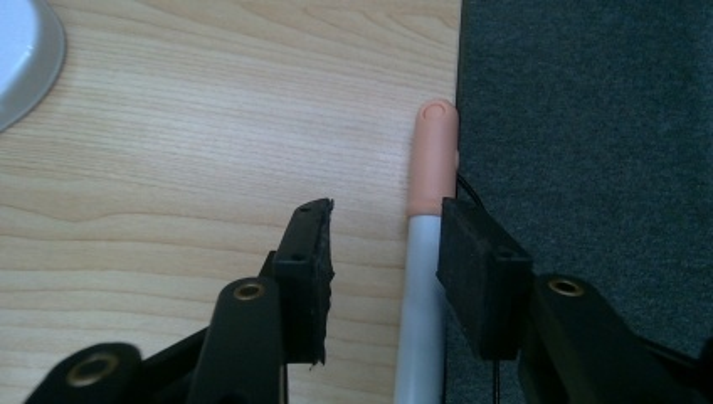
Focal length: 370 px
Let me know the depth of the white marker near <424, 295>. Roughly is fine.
Looks like 11 centimeters.
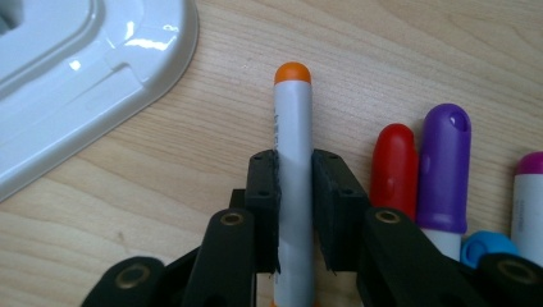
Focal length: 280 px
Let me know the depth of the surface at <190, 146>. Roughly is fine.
Looks like 12 centimeters.
